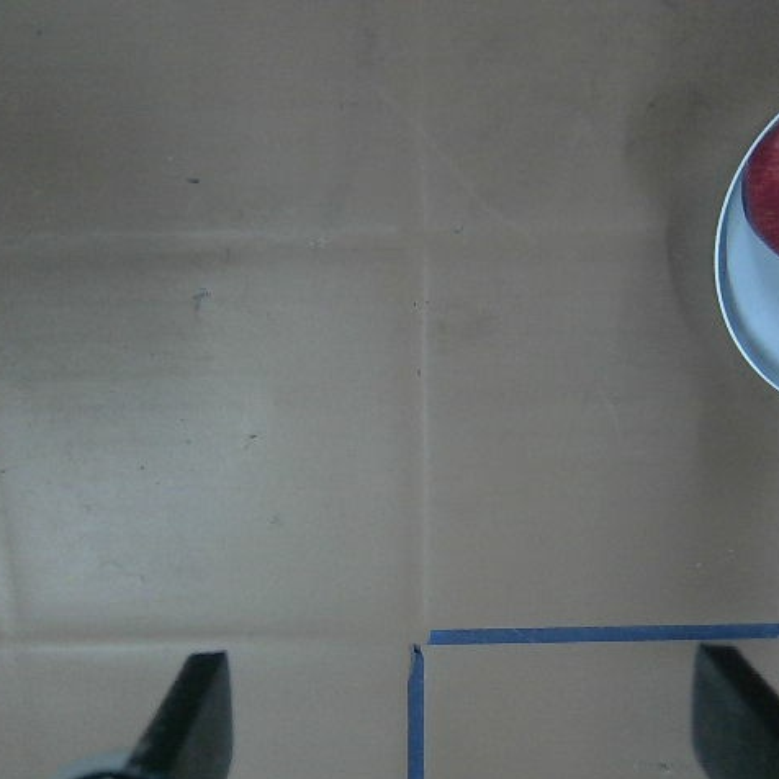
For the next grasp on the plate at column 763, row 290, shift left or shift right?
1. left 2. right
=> 2
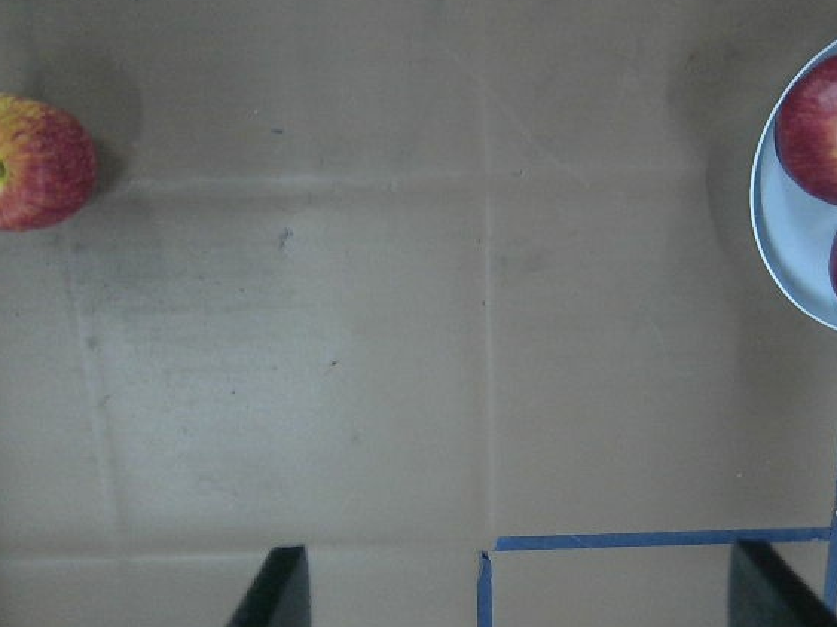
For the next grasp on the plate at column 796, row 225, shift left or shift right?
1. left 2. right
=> 2
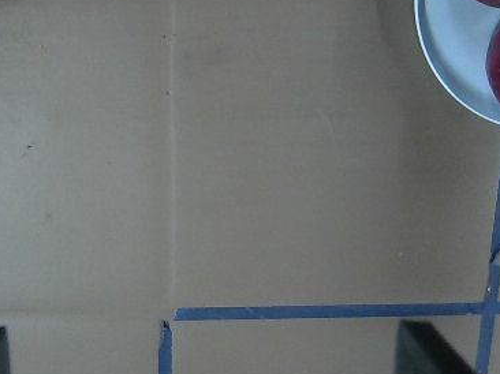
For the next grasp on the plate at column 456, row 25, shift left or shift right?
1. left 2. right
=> 2
